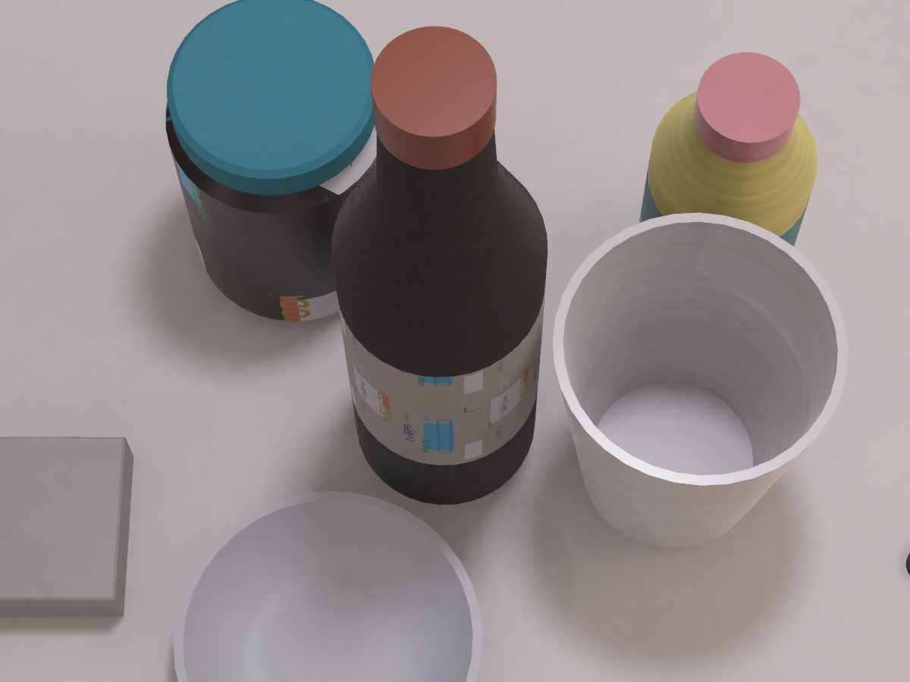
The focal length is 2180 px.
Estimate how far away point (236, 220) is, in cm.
67.1
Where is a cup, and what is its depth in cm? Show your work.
Position in the image: (695, 371)
Edges: (582, 475), (794, 247)
Size in the image = sqrt((794 - 582)**2 + (475 - 247)**2) = 311 px
True size ~ 9.9 cm
Distance = focal length * true size / size in the image = 2180 * 9.9 / 311 = 69.4 cm
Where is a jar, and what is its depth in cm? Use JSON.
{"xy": [271, 147], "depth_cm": 64.8}
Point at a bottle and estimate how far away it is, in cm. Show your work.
Position in the image: (440, 279)
Edges: (333, 265), (546, 265)
Size in the image = 546 - 333 = 213 px
True size ~ 5.8 cm
Distance = focal length * true size / size in the image = 2180 * 5.8 / 213 = 59.4 cm
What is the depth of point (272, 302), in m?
0.725
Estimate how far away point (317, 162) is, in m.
0.646
